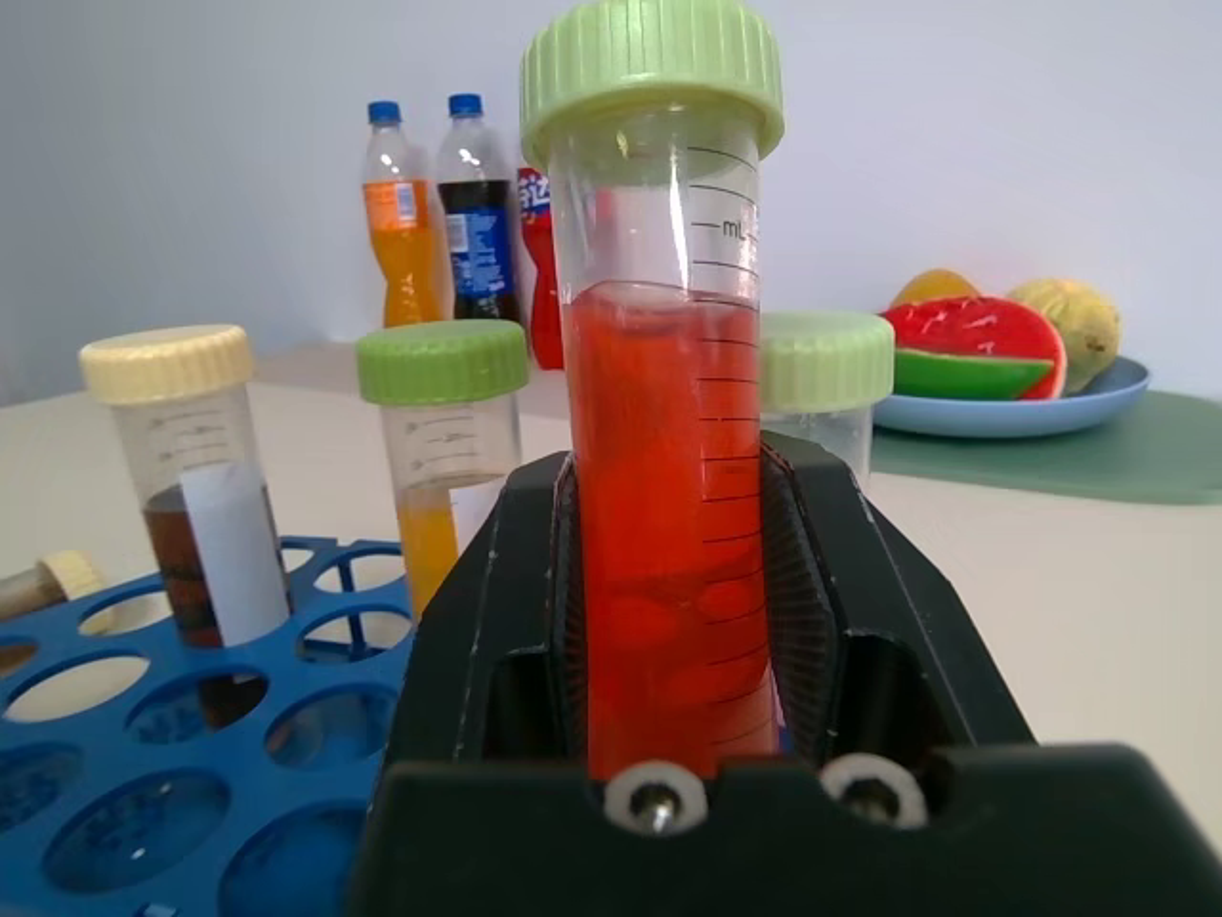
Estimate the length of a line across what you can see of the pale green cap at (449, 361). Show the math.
True size ≈ 3.2 cm
Endpoints: (360, 370), (525, 354)
Size in the image = √((525 − 360)² + (370 − 354)²) = 166 px
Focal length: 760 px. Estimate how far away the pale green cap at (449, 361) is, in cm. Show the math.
Depth = focal length × true size ÷ size in the image = 760 × 3.2 ÷ 166 = 14.7 cm
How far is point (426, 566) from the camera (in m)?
0.157
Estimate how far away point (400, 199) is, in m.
0.711
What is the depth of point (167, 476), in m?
0.168
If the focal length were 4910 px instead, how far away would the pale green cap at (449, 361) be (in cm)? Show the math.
Depth = focal length × true size ÷ size in the image = 4910 × 3.2 ÷ 166 = 94.7 cm
